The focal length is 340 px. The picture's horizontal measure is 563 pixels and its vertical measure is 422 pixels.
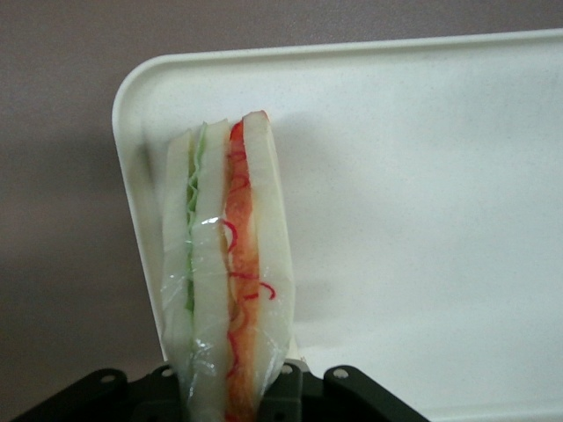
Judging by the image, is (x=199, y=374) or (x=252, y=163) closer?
(x=199, y=374)

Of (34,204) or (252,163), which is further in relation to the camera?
(34,204)

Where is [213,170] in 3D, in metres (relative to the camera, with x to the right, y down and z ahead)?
(-0.027, -0.017, 0.133)

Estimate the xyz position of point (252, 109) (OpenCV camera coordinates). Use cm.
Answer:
(-1.7, -5.7, 18.2)

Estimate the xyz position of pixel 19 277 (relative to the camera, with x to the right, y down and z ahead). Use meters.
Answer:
(-0.163, 0.038, 0.209)

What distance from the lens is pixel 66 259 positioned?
20.7 centimetres

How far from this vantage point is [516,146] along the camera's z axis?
7.62 inches

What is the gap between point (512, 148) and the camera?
0.19m

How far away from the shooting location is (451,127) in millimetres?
189

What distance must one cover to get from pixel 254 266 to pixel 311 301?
11.5 centimetres

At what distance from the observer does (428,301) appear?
223 millimetres

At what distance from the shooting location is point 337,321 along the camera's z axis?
8.84 inches

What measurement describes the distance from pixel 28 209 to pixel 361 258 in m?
0.20

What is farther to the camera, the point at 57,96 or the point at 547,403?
the point at 547,403

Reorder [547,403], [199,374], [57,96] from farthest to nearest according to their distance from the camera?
[547,403]
[57,96]
[199,374]

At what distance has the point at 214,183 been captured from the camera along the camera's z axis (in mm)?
129

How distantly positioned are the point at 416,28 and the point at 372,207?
3.82 inches

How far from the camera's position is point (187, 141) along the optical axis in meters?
0.15

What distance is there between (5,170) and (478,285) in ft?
0.96

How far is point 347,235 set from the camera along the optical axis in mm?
206

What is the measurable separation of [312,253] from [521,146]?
0.442 ft

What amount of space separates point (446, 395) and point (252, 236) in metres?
0.22

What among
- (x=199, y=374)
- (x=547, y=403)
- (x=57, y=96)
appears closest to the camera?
(x=199, y=374)
